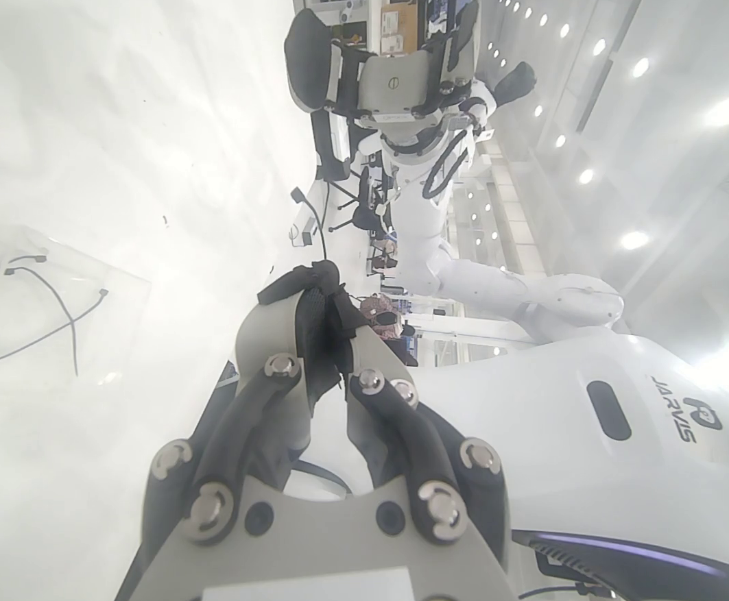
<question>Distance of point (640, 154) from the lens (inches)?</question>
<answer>163.5 inches</answer>
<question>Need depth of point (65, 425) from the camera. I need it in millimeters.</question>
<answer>206 millimeters</answer>
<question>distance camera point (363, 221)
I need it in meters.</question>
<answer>3.127 meters</answer>
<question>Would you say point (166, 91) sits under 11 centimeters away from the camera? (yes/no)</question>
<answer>No</answer>
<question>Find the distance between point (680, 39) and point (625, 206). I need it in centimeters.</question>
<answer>175.0 centimeters</answer>
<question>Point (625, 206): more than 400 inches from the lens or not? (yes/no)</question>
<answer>No</answer>
